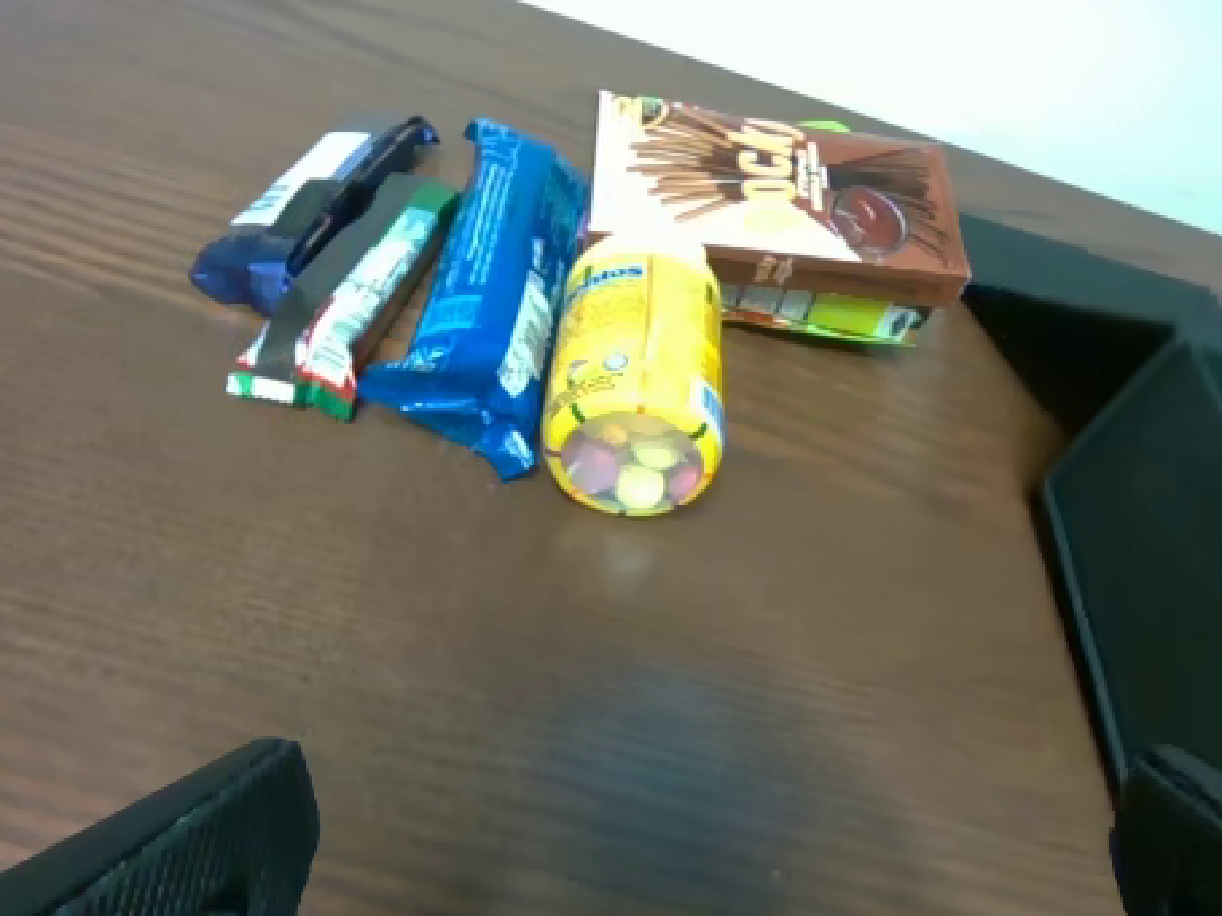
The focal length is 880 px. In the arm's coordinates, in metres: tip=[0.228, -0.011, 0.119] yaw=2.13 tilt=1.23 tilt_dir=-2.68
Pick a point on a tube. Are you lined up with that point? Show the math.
Tube: pixel (629, 398)
Where the gripper would land if it went straight down: below the picture
Error right in the picture ≈ 0.000 m
Error up in the picture ≈ 0.150 m
Picture right, in the arm's axes = (cos(yaw), sin(yaw)) = (cos(2.13), sin(2.13)) = (-0.531, 0.848)
Picture up, in the arm's axes = (-sin(yaw), cos(yaw)) = (-0.848, -0.531)
Move = error right × picture right + error up × picture up = 0.000 × (-0.531, 0.848) + 0.150 × (-0.848, -0.531) = (-0.127, -0.080) m
Target = tip + move = (0.228, -0.011) + (-0.127, -0.080) = (0.101, -0.091) m
Distance to move = √((-0.127)² + (-0.080)²) = 0.150 m
Lined up (within 0.02 m)? 0.150 ≥ 0.02, so no
